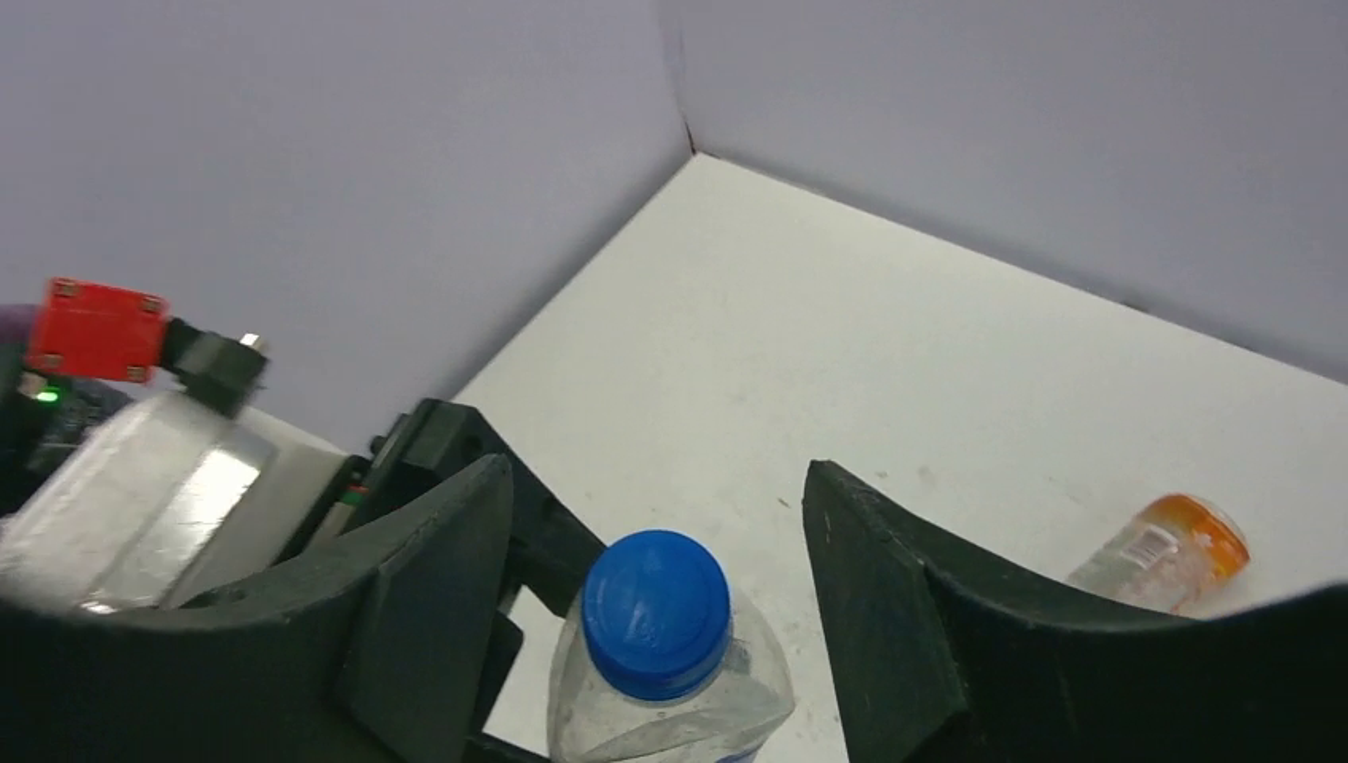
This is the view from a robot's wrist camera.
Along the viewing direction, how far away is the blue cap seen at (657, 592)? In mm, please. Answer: 132 mm
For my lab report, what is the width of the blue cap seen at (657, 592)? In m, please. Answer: 0.029 m
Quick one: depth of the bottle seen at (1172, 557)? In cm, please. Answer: 48.2 cm
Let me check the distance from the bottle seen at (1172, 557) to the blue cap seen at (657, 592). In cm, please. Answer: 50.7 cm
